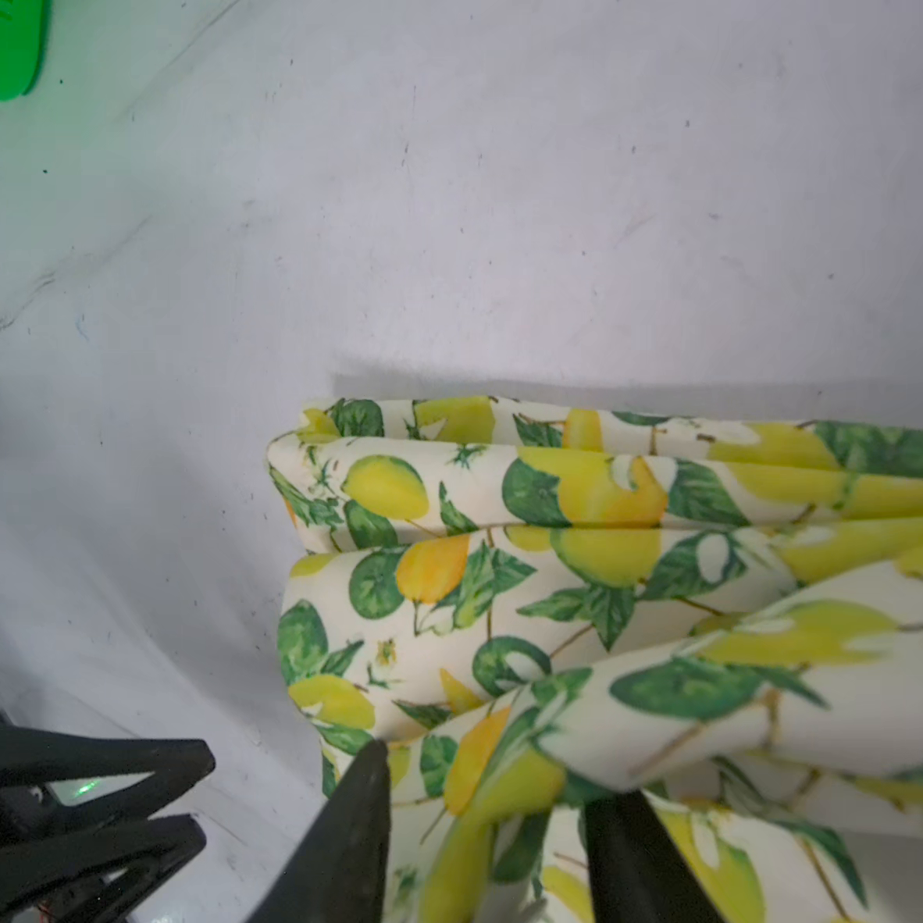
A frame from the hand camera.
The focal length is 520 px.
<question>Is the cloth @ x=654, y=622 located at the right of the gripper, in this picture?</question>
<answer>yes</answer>
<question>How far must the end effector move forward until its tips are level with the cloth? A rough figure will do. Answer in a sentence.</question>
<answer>I'd say 17 mm.</answer>
